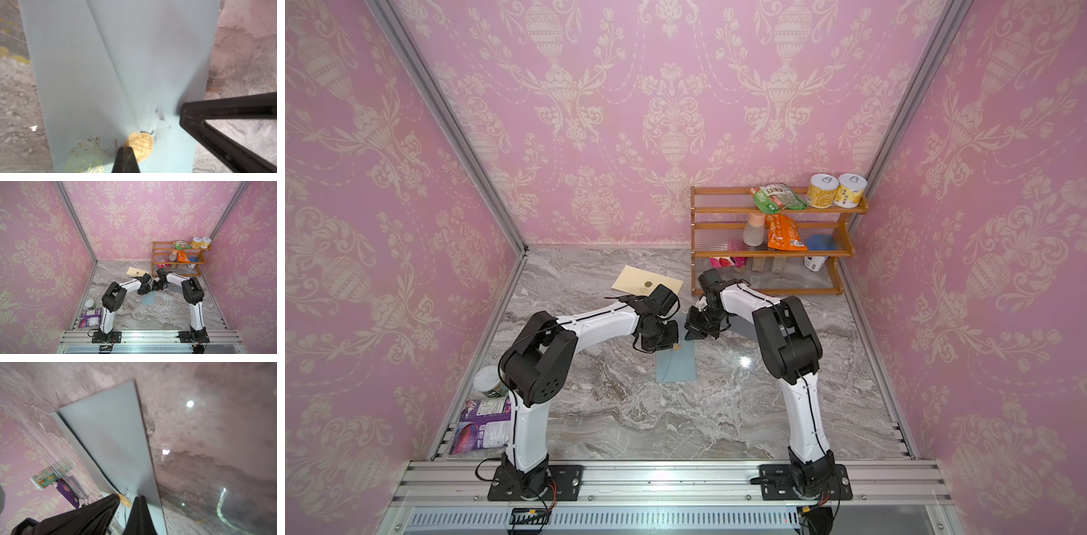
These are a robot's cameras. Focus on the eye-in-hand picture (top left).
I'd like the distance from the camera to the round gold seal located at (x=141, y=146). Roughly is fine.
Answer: Somewhere near 10 cm.
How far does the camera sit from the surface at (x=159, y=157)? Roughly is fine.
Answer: Roughly 12 cm.
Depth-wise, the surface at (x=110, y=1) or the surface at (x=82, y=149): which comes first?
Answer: The surface at (x=110, y=1), it seems.
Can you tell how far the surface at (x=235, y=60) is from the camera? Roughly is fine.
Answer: Maybe 12 cm.
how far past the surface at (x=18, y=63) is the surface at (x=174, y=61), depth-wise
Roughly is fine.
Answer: 3 cm.
